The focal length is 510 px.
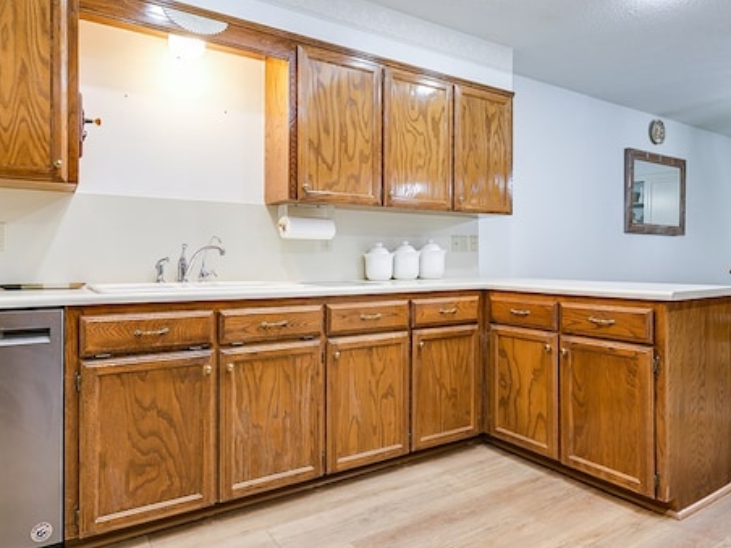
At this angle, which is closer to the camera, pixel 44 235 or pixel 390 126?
pixel 44 235

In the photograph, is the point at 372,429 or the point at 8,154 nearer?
the point at 8,154

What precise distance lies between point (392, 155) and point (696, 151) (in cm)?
435

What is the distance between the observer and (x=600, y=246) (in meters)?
4.56

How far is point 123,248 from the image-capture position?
2.26 m

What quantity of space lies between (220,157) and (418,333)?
1.36 m

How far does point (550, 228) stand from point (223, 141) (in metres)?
2.76

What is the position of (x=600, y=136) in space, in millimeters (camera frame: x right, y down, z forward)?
(2048, -1214, 4552)

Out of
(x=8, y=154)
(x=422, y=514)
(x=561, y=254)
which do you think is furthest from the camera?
(x=561, y=254)

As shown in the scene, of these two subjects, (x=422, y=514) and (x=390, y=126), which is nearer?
(x=422, y=514)

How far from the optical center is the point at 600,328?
7.73ft

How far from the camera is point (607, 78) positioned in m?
4.01

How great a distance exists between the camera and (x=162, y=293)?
74.0 inches

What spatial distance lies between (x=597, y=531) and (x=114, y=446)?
186 cm

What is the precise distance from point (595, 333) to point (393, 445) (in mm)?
1075

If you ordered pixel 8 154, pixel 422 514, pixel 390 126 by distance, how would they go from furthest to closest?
pixel 390 126
pixel 422 514
pixel 8 154

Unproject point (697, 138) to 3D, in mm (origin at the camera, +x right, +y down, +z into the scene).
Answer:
(3494, -1450, 5567)

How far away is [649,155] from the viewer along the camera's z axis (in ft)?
16.3

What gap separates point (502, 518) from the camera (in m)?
2.17

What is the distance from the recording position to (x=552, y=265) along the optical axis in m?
4.19

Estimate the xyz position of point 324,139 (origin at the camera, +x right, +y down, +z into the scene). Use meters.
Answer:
(-0.22, -0.69, 2.56)

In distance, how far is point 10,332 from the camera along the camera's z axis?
1.60 m

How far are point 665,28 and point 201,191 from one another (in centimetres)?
293
